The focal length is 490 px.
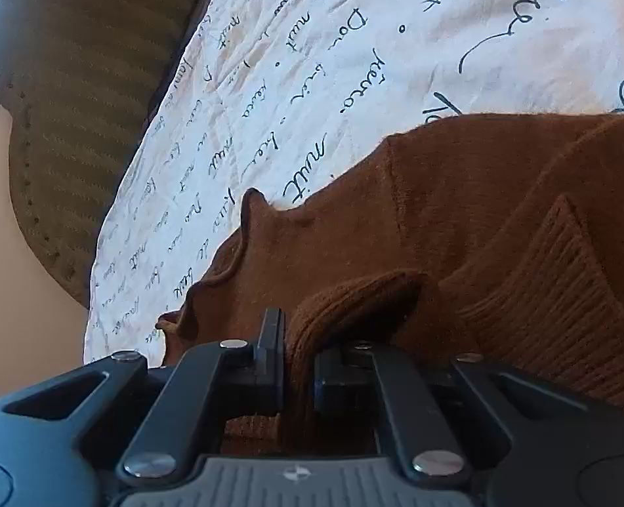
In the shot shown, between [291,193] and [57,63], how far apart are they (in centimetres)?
103.7

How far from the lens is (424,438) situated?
65 millimetres

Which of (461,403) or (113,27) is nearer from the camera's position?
(461,403)

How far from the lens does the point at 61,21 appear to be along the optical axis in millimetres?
1000

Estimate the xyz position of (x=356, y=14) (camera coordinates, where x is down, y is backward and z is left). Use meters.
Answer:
(-0.142, -0.268, -0.028)

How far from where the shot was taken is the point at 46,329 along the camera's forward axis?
1.096m

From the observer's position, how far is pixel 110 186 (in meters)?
1.107

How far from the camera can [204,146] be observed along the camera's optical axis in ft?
1.497

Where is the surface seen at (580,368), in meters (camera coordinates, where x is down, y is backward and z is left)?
(0.025, -0.090, -0.056)

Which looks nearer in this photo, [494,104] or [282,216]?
[494,104]

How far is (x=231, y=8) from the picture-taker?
1.530ft

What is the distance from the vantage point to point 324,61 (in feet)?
0.962

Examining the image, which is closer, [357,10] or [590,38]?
[590,38]

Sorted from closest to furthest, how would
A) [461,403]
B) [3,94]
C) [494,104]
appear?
[461,403] < [494,104] < [3,94]

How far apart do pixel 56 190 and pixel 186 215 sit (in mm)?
775

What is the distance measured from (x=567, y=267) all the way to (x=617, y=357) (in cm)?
2.2

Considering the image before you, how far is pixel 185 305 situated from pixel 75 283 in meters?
0.913

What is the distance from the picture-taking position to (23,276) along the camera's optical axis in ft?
3.489

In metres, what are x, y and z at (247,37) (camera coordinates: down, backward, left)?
(-0.203, -0.429, 0.061)

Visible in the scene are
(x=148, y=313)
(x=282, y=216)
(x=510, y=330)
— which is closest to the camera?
(x=510, y=330)

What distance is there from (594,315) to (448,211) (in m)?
0.076

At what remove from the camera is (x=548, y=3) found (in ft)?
0.451

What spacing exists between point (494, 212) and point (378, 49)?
0.445 ft
